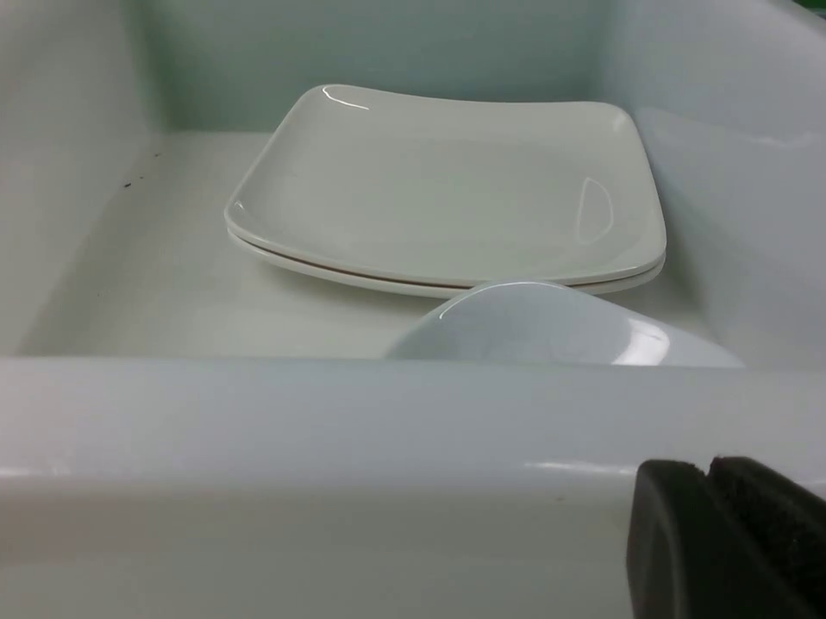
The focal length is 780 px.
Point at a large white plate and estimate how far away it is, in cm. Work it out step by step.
Location: (425, 190)
Endpoints: (245, 175), (658, 203)
Size in pixels = √((658 − 245)² + (203 − 175)²) = 414 px
Actual size ≈ 24.1 cm
Distance = focal length × actual size ÷ size in pixels = 780 × 24.1 ÷ 414 = 45.4 cm
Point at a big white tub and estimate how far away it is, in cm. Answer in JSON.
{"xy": [50, 110], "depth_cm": 40.7}
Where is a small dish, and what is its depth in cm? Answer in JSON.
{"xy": [514, 322], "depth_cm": 32.5}
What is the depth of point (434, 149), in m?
0.521
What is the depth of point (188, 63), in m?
0.550
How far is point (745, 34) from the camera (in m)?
0.367
